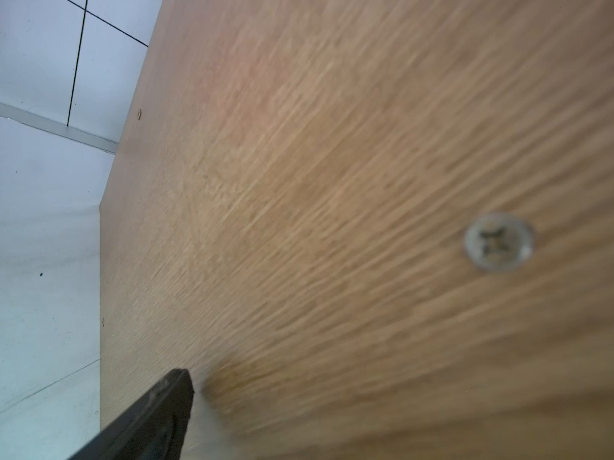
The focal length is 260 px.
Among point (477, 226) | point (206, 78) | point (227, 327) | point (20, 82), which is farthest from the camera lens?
point (20, 82)

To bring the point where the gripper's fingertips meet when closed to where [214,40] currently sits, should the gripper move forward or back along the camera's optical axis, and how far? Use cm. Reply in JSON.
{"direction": "forward", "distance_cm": 2.3}

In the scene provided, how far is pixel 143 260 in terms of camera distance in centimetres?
17.2

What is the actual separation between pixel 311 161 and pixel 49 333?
299mm

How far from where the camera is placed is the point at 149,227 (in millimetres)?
168

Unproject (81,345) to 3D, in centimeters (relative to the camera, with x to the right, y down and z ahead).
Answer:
(-21.2, 10.2, 23.4)

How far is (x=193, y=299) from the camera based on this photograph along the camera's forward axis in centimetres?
11.4

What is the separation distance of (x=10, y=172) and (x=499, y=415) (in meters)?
0.416

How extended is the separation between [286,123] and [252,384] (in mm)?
77

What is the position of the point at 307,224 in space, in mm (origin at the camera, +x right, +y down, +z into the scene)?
(0, -1, 66)

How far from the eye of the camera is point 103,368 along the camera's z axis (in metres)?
0.225

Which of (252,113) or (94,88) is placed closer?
(252,113)

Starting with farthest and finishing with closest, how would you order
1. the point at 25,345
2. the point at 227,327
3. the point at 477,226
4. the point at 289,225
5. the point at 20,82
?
the point at 20,82
the point at 25,345
the point at 227,327
the point at 289,225
the point at 477,226

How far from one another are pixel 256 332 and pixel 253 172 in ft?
0.161

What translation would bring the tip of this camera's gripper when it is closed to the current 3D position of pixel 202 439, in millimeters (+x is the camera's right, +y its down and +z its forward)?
(-38, 27, 5)

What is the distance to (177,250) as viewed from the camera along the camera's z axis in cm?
13.0

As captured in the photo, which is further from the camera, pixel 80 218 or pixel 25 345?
pixel 80 218

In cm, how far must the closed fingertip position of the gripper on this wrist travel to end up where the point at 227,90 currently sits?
10.8

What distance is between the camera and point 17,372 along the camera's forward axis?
0.200 m

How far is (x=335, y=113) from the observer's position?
63 mm

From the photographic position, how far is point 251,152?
8.7cm

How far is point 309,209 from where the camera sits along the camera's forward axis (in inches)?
2.61

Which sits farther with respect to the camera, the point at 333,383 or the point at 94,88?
the point at 94,88

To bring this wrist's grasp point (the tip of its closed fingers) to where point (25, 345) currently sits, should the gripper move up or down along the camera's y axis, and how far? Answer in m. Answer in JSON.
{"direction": "down", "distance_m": 0.042}

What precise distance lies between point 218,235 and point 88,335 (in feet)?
0.798

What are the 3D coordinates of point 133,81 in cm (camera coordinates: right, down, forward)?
(-21.7, -17.4, 31.3)

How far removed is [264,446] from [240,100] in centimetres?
10.9
